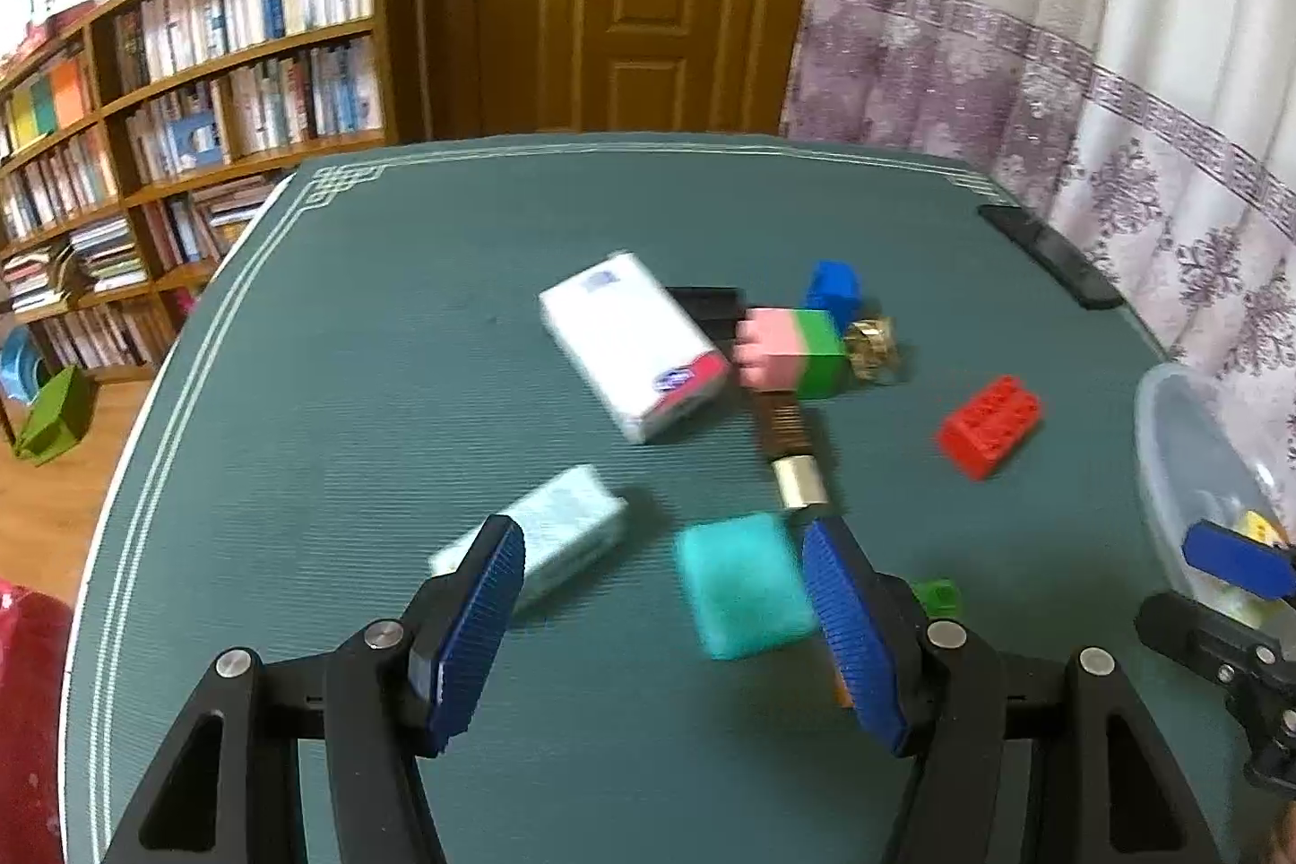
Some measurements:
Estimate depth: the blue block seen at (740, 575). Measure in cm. 18.1cm
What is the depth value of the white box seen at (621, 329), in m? 0.237m
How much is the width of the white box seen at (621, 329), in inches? 2.1in
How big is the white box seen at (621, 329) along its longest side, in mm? 79mm
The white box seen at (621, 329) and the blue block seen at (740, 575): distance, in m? 0.114m
